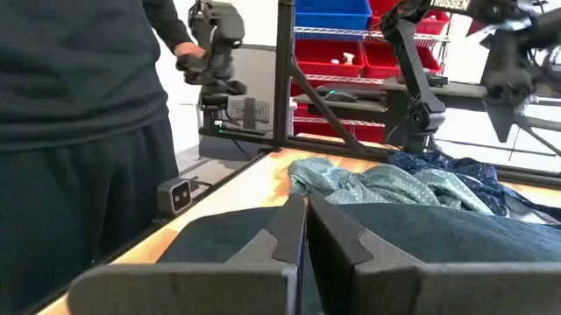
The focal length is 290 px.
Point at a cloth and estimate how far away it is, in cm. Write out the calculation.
Position in the image: (384, 185)
Edge pixels: (290, 176), (475, 196)
Span in pixels = √((475 − 290)² + (196 − 176)²) = 186 px
Actual span ≈ 29.0 cm
Depth = focal length × actual span / span in pixels = 290 × 29.0 / 186 = 45.2 cm
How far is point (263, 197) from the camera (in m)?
0.50
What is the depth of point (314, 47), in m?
2.44
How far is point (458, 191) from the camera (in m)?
0.40
